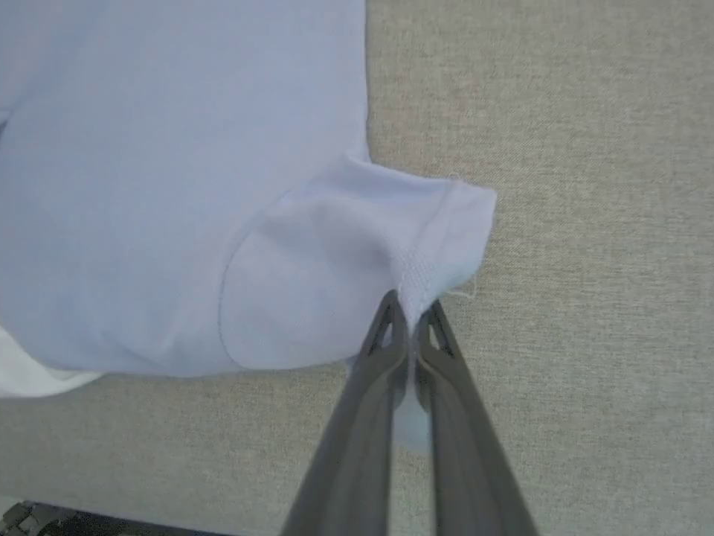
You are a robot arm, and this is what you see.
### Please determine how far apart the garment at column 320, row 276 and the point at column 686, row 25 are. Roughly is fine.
20 cm

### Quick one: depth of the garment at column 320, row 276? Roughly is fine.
14 cm

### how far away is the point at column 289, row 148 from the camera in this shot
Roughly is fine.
17 cm

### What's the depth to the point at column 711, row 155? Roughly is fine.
14 cm

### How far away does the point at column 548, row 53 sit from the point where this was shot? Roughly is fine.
15 cm

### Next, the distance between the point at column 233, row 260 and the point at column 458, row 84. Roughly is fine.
13 cm

